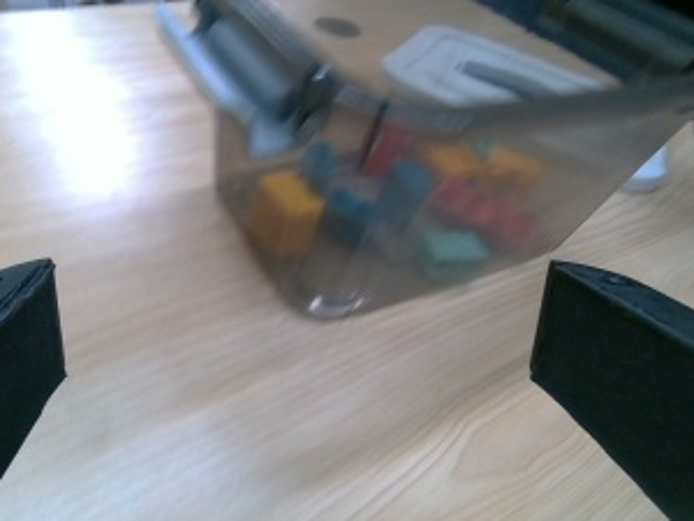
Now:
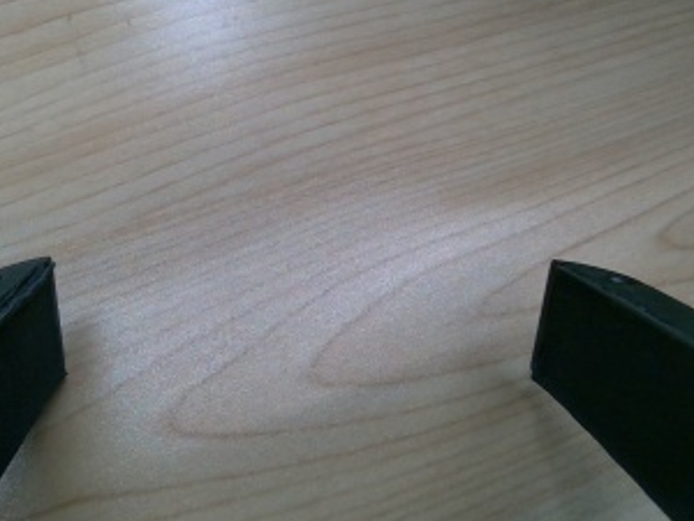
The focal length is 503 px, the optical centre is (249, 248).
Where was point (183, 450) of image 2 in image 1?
out of view
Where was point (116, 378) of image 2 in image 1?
out of view
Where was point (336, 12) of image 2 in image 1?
[140, 376]
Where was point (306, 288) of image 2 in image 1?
out of view
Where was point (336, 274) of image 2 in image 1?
out of view
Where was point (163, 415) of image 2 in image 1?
out of view
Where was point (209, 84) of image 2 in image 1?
[41, 457]
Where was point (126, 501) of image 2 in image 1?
out of view
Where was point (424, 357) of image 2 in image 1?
out of view
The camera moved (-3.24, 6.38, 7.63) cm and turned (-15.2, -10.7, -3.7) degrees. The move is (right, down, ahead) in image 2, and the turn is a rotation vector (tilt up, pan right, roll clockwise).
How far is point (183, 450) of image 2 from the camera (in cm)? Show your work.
Match in image 1: out of view, so can't triangulate
Depth ≈ 9.1 cm
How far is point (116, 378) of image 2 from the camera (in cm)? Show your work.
Match in image 1: out of view, so can't triangulate
Depth ≈ 9.6 cm
